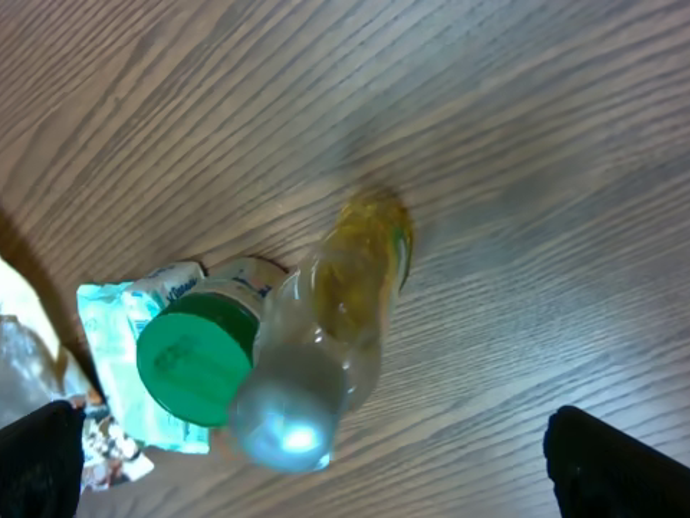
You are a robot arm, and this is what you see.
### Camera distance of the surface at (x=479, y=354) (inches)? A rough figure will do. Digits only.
11

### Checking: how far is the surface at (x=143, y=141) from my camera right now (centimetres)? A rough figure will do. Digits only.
29

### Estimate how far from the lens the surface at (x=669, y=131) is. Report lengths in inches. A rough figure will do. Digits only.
9

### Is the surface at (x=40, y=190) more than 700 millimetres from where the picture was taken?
Nope.

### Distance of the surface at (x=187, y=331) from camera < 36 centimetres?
Yep.

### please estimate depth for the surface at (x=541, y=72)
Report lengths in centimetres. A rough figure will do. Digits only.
23

